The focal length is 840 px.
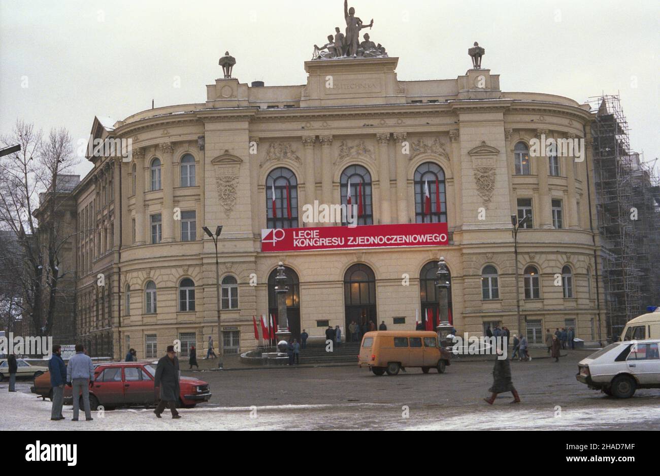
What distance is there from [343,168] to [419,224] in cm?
628

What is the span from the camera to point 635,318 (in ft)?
91.9

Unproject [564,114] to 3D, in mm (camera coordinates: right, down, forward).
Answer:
(16022, -8419, 57562)

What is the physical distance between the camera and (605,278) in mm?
62125

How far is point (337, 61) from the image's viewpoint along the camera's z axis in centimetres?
5550

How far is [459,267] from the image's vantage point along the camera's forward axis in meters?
54.7

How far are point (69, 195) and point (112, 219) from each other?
11.2 metres

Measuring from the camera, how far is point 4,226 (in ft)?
182

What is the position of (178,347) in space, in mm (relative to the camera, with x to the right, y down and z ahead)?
(-9846, 7141, 54688)

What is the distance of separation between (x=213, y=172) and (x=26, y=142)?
1204 centimetres

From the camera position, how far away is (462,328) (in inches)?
2136

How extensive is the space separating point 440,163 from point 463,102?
4.22m

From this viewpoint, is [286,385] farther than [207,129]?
No

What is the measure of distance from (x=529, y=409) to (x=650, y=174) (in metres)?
57.7

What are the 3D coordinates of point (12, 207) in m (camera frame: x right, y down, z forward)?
(-20.39, -1.94, 54.12)

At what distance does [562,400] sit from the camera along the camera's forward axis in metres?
22.2

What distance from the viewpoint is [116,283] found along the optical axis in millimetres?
60219

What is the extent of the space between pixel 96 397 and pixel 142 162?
35.8 meters

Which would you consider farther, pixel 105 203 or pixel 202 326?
pixel 105 203

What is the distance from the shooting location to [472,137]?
55.2 m
